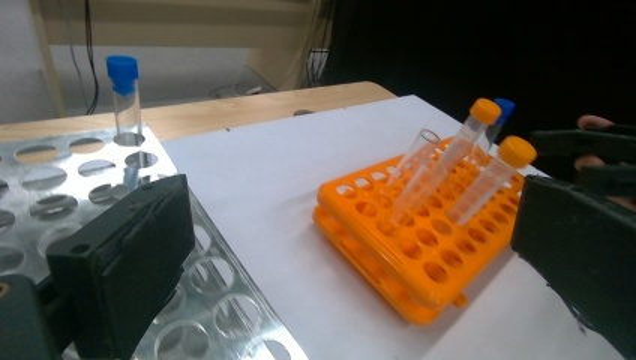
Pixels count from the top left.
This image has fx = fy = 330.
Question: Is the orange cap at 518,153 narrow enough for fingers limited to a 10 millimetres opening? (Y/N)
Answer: N

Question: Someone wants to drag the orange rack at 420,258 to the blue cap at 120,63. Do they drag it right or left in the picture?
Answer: left

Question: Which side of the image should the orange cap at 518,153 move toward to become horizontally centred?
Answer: left

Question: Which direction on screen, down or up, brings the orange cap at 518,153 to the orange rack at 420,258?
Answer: down

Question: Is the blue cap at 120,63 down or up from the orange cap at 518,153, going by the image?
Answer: up

